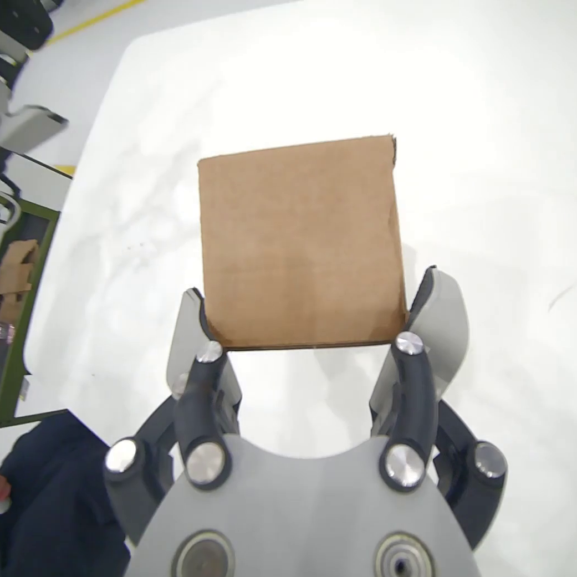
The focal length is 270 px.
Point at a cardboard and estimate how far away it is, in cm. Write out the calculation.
Position in the image: (300, 228)
Opposite edges: (295, 146), (308, 346)
Apparent span = √((308 − 295)² + (346 − 146)²) = 200 px
Actual span ≈ 7.8 cm
Distance = focal length × actual span / apparent span = 270 × 7.8 / 200 = 10.5 cm
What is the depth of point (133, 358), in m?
0.316
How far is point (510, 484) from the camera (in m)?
0.173
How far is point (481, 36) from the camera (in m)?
0.227
